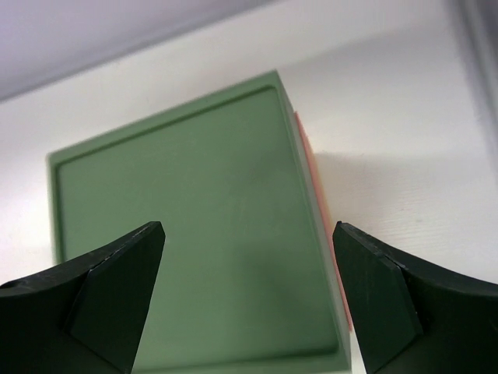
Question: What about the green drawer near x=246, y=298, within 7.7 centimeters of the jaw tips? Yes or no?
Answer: Yes

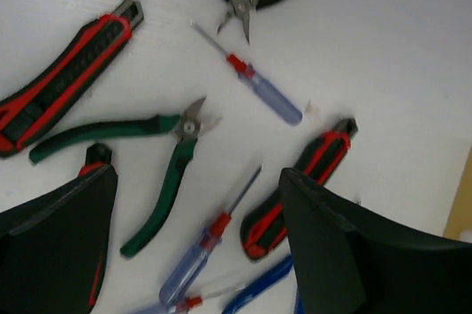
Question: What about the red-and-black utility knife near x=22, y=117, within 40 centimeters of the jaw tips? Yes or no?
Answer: Yes

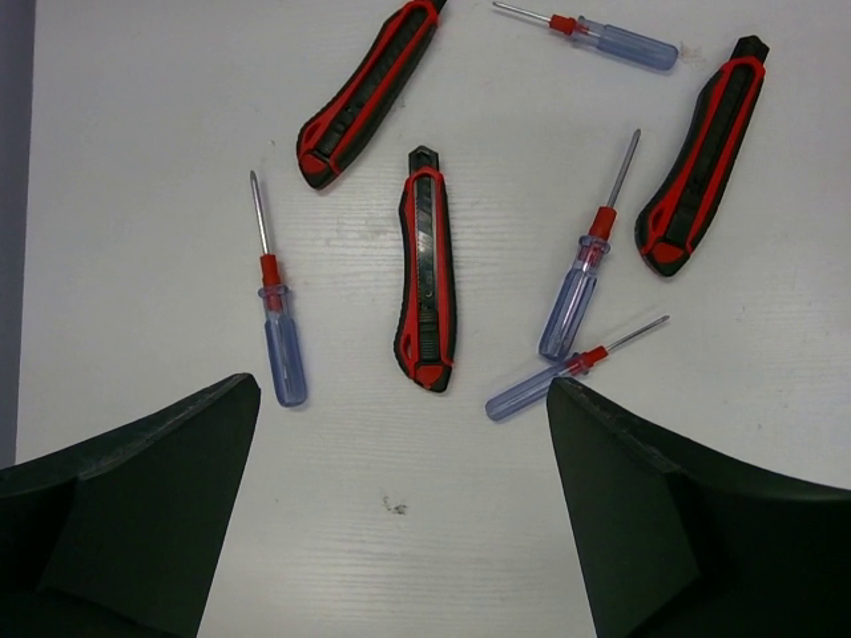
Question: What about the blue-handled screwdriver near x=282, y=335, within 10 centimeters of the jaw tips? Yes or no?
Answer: No

